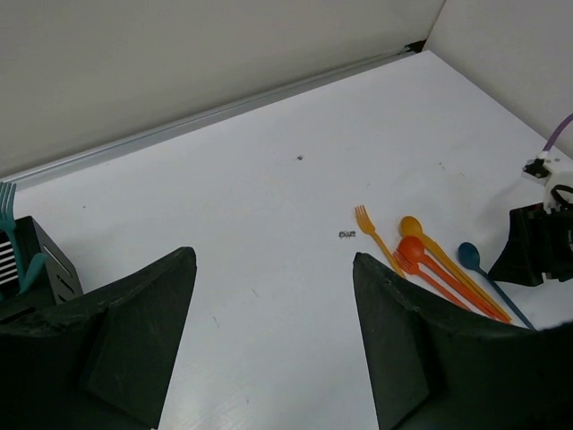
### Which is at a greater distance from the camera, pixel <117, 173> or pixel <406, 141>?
pixel <406, 141>

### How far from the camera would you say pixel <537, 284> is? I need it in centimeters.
44.7cm

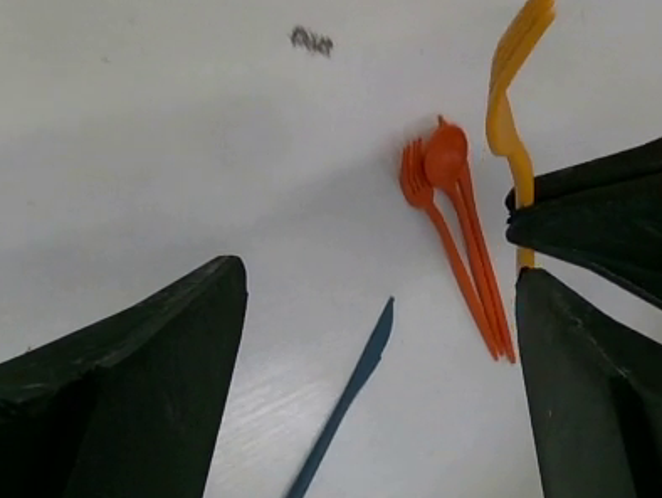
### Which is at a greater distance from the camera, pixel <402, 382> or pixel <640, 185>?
pixel <402, 382>

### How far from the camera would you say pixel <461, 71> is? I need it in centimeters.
45.4cm

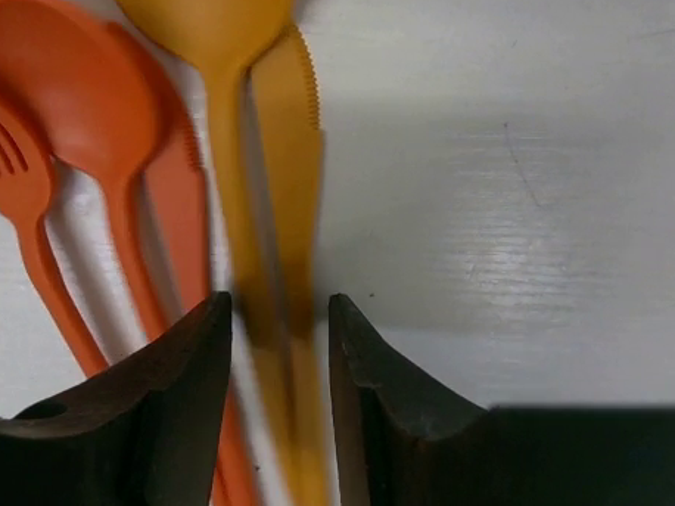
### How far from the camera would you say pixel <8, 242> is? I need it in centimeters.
14.6cm

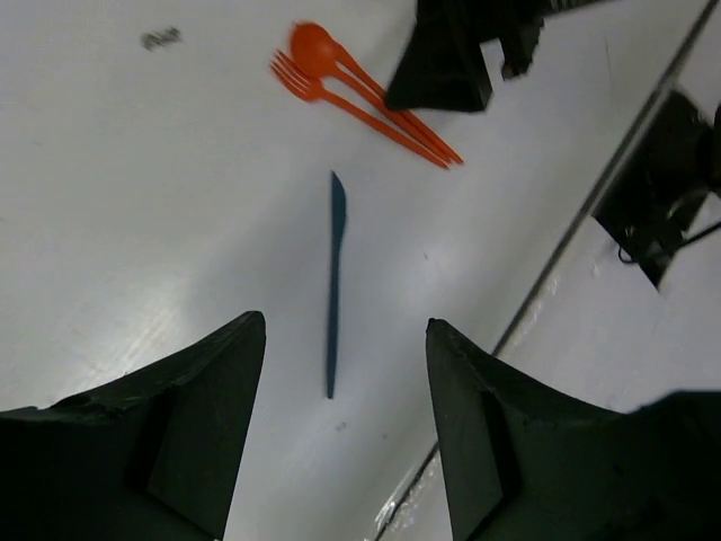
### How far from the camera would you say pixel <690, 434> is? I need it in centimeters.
3.3cm

